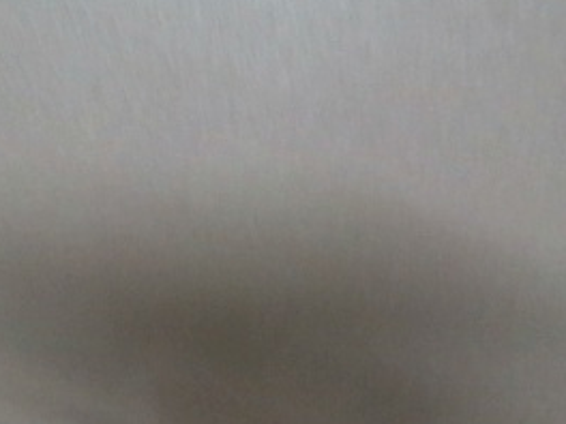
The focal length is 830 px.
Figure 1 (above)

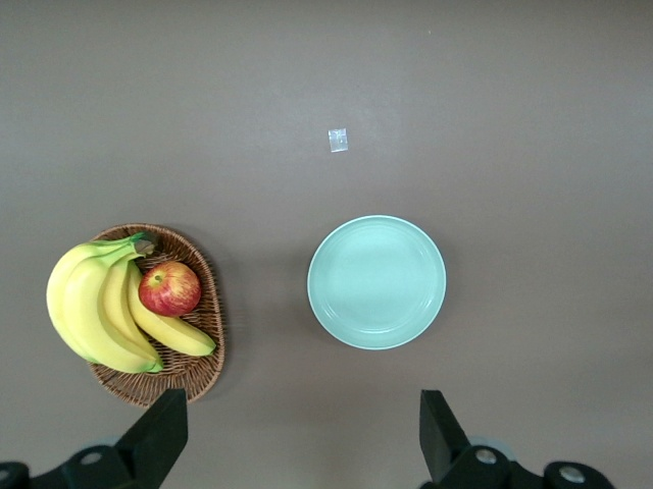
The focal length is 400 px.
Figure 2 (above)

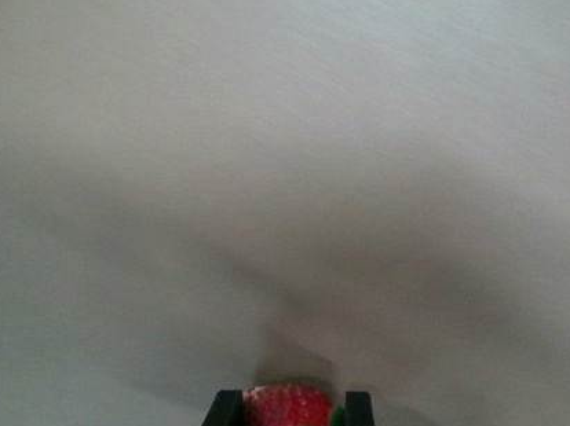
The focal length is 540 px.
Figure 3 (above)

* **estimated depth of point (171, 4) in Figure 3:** 5.9 inches
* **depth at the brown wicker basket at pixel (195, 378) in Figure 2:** 23.3 inches
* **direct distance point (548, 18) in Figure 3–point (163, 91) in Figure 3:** 4.2 inches
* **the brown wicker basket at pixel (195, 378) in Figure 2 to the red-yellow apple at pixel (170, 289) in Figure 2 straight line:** 6.4 inches
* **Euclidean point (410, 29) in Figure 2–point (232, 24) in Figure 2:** 9.4 inches
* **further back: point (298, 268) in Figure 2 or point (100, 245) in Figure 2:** point (298, 268) in Figure 2
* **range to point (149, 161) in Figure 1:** 6.0 inches
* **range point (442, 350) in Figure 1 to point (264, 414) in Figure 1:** 1.4 inches
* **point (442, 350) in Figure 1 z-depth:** 6.3 inches
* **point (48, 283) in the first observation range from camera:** 6.1 inches
